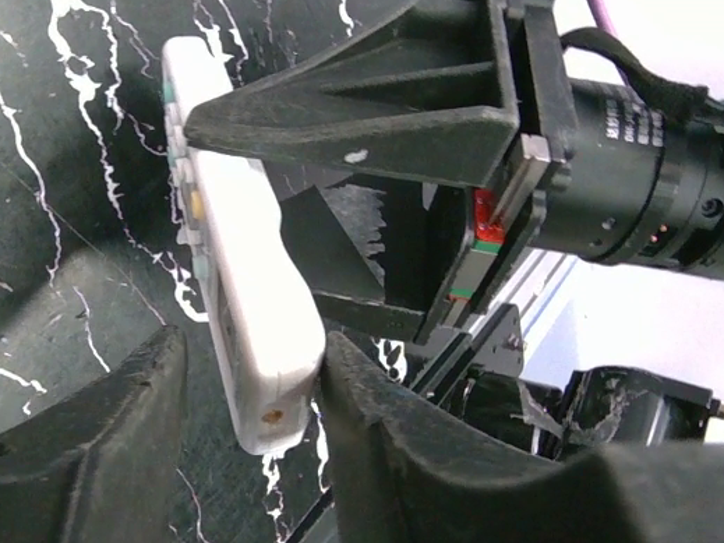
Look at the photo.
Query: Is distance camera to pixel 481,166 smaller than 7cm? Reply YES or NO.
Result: NO
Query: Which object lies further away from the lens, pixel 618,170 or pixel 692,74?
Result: pixel 692,74
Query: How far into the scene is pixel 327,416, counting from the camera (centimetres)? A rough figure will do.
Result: 12cm
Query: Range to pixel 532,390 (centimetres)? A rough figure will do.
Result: 43cm
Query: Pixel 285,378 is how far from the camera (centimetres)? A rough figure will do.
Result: 12cm
